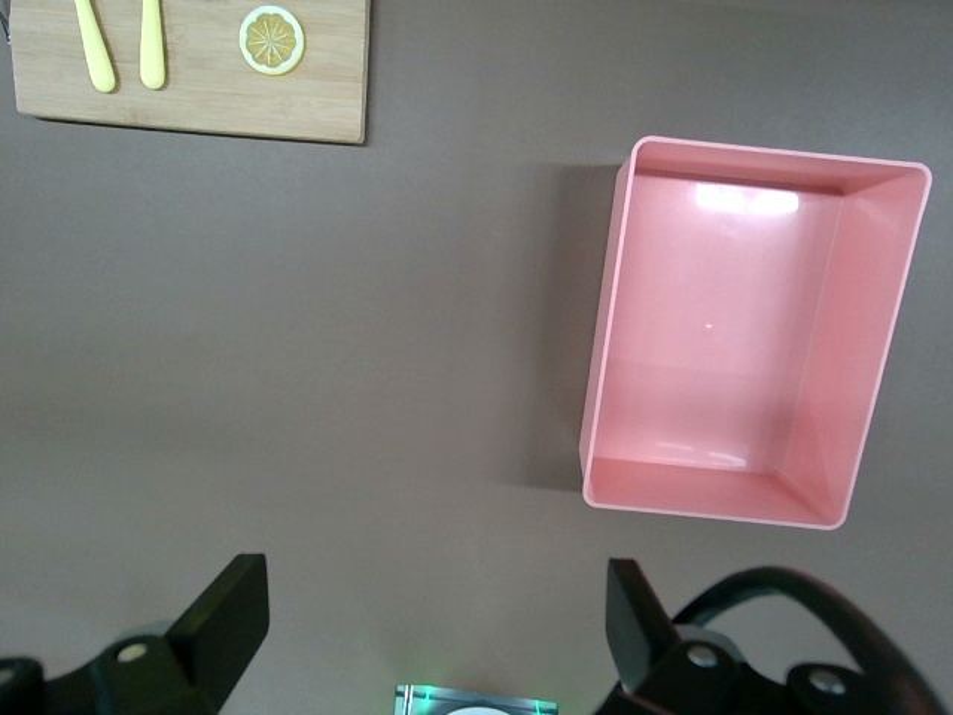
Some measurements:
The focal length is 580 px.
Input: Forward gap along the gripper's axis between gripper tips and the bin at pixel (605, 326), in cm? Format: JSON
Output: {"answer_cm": 35.0}
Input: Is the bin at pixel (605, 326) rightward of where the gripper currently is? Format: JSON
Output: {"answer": true}
